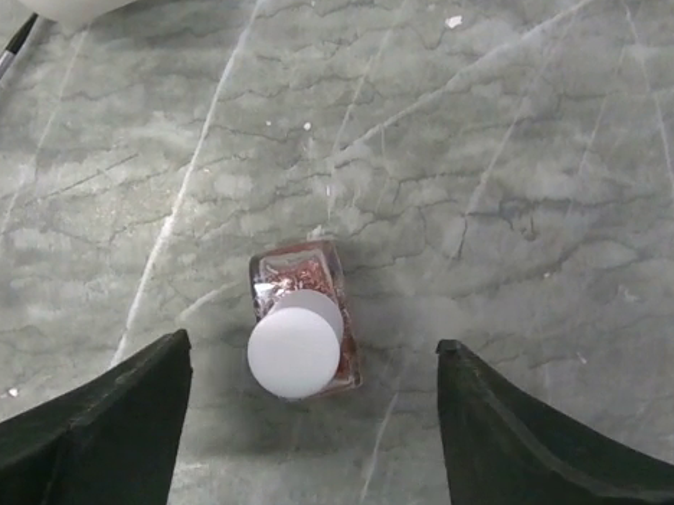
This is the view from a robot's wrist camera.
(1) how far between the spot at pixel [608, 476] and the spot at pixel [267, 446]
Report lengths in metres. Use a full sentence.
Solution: The actual distance between the spot at pixel [608, 476] and the spot at pixel [267, 446] is close to 0.119 metres.
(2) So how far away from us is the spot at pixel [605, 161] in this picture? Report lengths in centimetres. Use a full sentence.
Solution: Seen from the camera, the spot at pixel [605, 161] lies at a depth of 17.1 centimetres.
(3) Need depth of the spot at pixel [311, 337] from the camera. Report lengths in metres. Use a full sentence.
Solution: The camera sees the spot at pixel [311, 337] at a depth of 0.103 metres.
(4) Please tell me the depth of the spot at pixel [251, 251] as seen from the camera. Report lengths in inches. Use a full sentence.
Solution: The spot at pixel [251, 251] lies at roughly 6.7 inches from the camera.
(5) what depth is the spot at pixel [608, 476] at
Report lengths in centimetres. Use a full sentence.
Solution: The spot at pixel [608, 476] is at a depth of 6.8 centimetres.
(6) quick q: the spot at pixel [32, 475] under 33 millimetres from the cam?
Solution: No.
